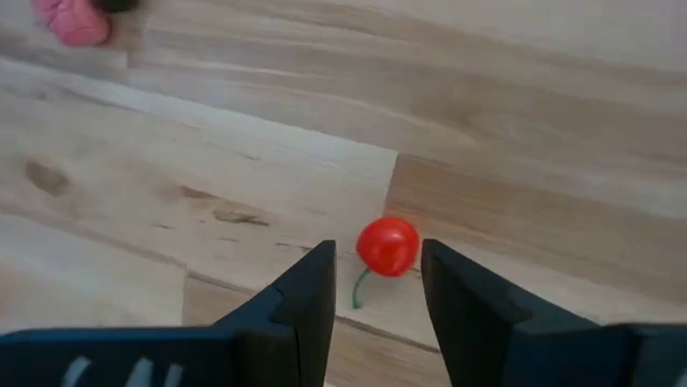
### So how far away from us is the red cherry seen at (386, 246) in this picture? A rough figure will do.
Around 6 inches.

